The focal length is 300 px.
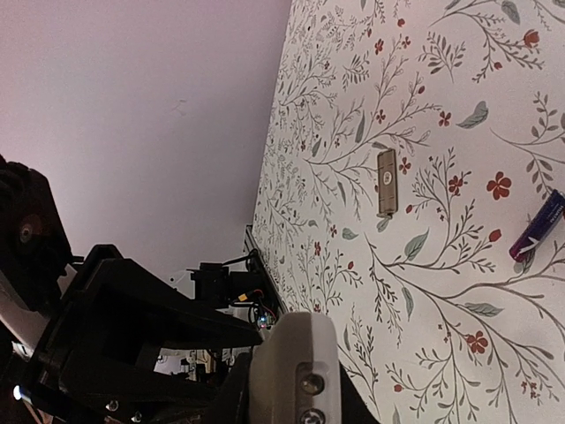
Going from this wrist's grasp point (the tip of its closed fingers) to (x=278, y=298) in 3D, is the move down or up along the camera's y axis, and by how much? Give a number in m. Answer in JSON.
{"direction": "down", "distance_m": 0.099}

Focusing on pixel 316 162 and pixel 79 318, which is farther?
pixel 316 162

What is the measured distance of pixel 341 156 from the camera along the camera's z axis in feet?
1.11

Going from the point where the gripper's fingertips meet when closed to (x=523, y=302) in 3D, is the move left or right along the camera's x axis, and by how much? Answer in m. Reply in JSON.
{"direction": "right", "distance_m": 0.129}

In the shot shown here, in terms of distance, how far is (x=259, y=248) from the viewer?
2.149ft

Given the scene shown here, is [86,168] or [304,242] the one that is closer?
[304,242]

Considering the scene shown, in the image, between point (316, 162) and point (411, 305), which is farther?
point (316, 162)

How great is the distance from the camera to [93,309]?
0.12 meters

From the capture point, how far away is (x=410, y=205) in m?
0.22

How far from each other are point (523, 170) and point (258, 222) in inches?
23.05

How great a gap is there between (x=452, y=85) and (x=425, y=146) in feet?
0.17

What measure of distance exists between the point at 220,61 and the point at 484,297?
0.68 m

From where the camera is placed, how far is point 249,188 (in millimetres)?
755

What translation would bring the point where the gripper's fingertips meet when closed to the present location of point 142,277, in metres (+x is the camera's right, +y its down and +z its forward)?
(-0.071, -0.020, 0.042)

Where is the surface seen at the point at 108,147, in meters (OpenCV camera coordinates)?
(-0.414, -0.150, 0.617)

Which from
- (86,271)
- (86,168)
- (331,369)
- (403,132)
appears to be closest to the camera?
(331,369)

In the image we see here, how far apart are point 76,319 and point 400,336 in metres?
0.22

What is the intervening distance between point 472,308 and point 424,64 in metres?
0.19

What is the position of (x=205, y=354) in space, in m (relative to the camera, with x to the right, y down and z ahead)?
(-0.382, 0.695, 1.316)

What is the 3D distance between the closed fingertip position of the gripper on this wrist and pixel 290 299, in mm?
375

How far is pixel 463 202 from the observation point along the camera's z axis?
0.17 m

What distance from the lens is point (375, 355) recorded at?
0.800 feet

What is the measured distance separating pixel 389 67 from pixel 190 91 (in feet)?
1.69

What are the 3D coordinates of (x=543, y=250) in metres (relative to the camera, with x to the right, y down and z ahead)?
(0.135, 0.021, 0.116)

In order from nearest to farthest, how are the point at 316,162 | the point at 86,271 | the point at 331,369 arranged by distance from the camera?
1. the point at 331,369
2. the point at 86,271
3. the point at 316,162

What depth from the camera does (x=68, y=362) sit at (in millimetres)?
95

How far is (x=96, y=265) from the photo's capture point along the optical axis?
0.476 feet
